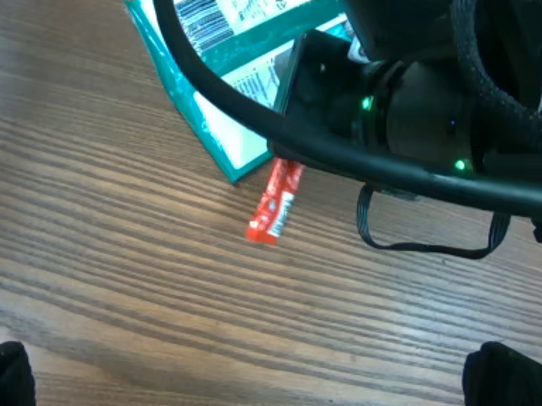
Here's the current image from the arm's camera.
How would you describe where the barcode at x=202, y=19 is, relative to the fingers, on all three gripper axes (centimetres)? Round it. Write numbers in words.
Left four centimetres, up five centimetres, forward twenty-six centimetres
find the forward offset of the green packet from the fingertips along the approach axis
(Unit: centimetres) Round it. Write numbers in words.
Twenty-eight centimetres
